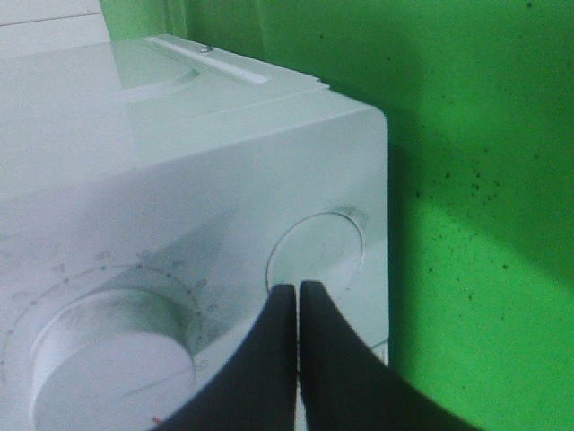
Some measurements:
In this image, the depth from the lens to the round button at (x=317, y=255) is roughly 13.5 centimeters.
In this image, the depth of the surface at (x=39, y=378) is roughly 9.9 centimeters.
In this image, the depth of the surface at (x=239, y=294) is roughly 12.9 centimeters.
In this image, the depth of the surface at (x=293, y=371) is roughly 8.6 centimeters.
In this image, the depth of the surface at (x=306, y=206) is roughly 12.6 centimeters.
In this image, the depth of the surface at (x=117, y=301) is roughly 11.2 centimeters.
